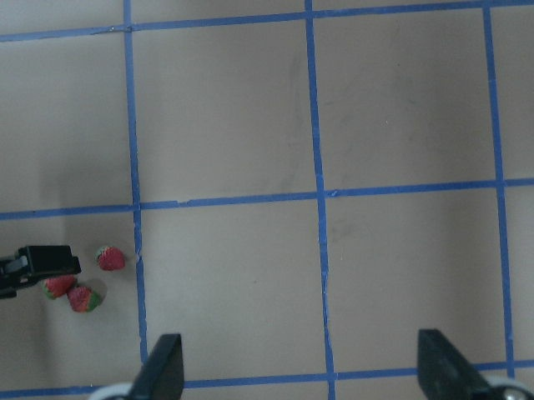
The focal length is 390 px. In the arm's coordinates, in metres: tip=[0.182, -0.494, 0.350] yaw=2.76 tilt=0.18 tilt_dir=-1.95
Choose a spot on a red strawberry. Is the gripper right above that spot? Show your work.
Red strawberry: pixel (54, 287)
Where the gripper would land: (281, 264)
Offset right in the image ≈ -0.284 m
Offset up in the image ≈ -0.020 m
Image right, in the arm's axes = (cos(yaw), sin(yaw)) = (cos(2.76), sin(2.76)) = (-0.928, 0.372)
Image up, in the arm's axes = (-sin(yaw), cos(yaw)) = (-0.372, -0.928)
Move = offset right × image right + offset up × image up = -0.284 × (-0.928, 0.372) + (-0.020) × (-0.372, -0.928) = (0.271, -0.087) m
Target = tip + move = (0.182, -0.494) + (0.271, -0.087) = (0.453, -0.581) m
Length of the move = √(0.271² + (-0.087)²) = 0.285 m
Lined up (within 0.02 m)? 0.285 ≥ 0.02, so no
